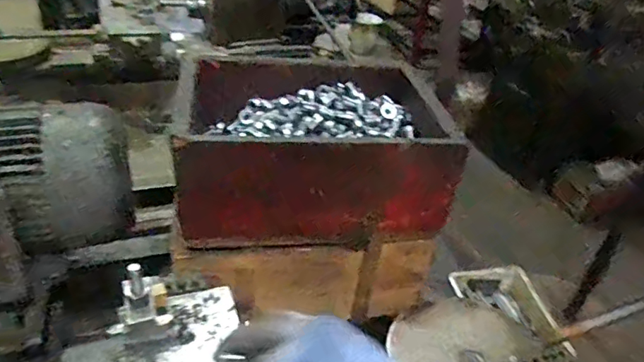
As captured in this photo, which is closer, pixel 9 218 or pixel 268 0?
pixel 9 218

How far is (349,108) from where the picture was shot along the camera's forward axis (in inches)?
28.88

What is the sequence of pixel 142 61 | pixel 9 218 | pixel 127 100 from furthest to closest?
1. pixel 127 100
2. pixel 142 61
3. pixel 9 218

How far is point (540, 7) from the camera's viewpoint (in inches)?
101.87

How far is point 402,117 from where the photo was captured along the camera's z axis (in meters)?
0.758

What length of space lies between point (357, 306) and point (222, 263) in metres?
0.217

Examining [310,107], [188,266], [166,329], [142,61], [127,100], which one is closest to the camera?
[166,329]

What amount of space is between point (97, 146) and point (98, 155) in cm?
1.1

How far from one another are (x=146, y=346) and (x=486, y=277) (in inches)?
22.28

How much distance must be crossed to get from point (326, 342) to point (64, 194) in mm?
452

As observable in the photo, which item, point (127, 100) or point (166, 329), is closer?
point (166, 329)

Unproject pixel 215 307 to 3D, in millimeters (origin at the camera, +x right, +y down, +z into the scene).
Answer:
(-112, 132, 537)

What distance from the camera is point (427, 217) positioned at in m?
0.673

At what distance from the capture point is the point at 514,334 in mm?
607

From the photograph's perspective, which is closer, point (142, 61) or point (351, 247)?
point (351, 247)

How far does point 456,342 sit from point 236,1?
1.006m

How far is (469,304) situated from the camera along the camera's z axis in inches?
25.75

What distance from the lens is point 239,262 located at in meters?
0.658

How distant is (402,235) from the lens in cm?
68.7

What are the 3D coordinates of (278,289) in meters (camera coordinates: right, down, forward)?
(-0.059, 0.147, 0.695)

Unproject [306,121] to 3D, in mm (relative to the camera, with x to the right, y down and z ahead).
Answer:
(-22, -82, 708)

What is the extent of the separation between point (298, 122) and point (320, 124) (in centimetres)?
3.5

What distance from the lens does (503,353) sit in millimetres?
588
